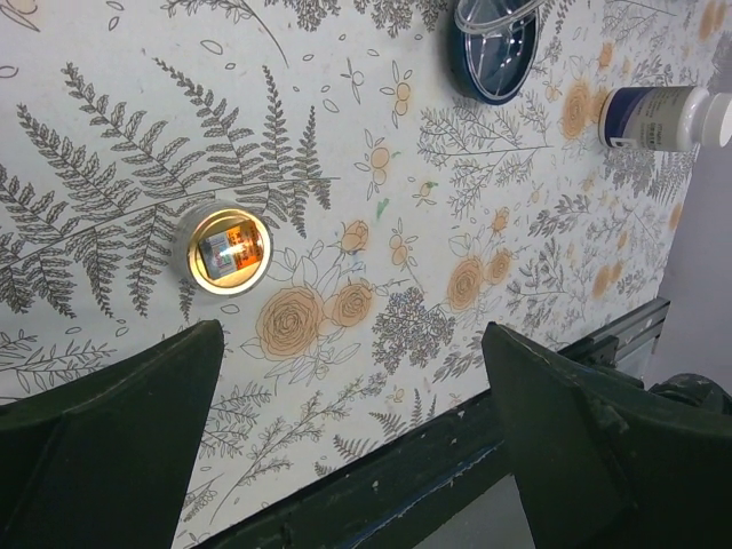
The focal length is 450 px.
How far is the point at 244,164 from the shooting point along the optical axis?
0.626 feet

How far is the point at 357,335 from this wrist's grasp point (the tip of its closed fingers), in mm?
118

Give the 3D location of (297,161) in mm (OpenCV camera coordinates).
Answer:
(-27, -54, 207)

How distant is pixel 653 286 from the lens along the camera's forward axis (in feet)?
2.088

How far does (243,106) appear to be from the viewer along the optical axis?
18.3 cm

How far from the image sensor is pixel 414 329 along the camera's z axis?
0.986 feet

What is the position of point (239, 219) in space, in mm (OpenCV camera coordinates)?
(-48, -24, 184)

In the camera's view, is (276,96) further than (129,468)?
Yes

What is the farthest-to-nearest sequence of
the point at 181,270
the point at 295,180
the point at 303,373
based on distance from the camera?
the point at 303,373 → the point at 295,180 → the point at 181,270

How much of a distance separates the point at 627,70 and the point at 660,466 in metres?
0.440

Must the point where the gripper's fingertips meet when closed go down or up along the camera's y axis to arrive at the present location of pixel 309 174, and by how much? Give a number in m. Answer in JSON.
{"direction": "up", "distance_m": 0.067}

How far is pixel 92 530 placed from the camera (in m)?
0.078

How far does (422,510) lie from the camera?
0.379 meters

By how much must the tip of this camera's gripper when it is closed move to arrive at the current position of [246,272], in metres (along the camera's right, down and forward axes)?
(-0.046, -0.020, 0.041)

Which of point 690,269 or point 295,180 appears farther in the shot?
point 690,269

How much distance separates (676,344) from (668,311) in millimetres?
54

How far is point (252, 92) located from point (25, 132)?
82 millimetres

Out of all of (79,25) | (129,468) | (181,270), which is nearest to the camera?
(129,468)

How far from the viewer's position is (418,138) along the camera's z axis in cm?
25.3

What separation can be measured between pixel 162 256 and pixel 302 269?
0.226 ft

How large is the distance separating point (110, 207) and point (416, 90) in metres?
0.164

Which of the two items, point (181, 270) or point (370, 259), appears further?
point (370, 259)

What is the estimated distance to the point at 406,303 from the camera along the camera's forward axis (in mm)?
287

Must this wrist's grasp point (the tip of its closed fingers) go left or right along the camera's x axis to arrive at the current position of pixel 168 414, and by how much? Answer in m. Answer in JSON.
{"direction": "left", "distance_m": 0.044}

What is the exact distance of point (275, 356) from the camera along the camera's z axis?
231 mm

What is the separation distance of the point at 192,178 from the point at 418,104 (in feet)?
0.432

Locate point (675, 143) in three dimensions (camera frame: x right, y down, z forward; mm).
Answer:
(254, -108, 353)
